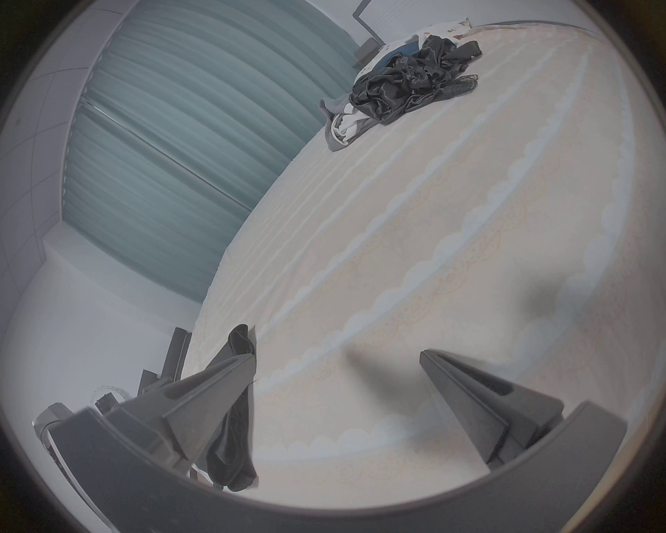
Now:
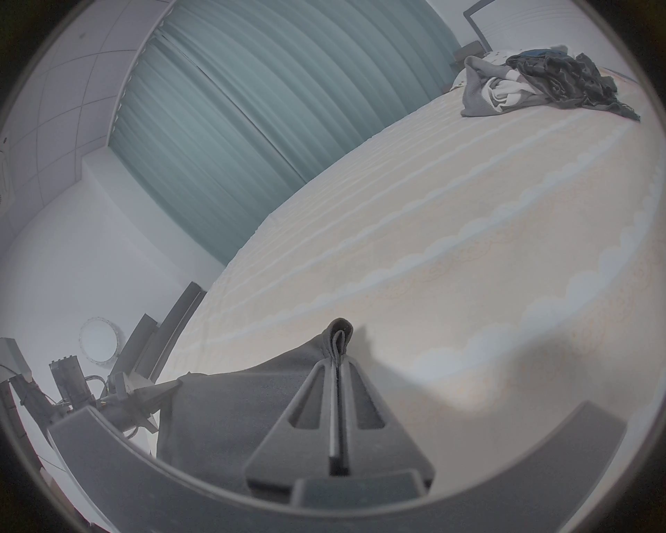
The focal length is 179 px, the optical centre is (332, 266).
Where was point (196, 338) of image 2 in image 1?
[195, 365]
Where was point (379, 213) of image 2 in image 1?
[266, 259]
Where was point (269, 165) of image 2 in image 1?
[214, 204]
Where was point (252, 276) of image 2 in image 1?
[219, 309]
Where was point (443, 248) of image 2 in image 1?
[274, 281]
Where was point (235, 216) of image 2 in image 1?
[198, 256]
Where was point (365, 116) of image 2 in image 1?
[286, 138]
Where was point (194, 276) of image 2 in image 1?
[177, 321]
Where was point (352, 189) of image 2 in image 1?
[264, 233]
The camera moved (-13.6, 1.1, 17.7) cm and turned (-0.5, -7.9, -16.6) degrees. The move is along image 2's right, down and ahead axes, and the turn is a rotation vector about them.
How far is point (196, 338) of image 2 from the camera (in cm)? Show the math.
Same point in image 1: (195, 365)
Lens distortion: too large to triangulate
Depth by eye ≈ 38.7 cm
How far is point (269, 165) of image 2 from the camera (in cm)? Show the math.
Same point in image 1: (214, 204)
Lens distortion: too large to triangulate
Depth by eye ≈ 136.2 cm
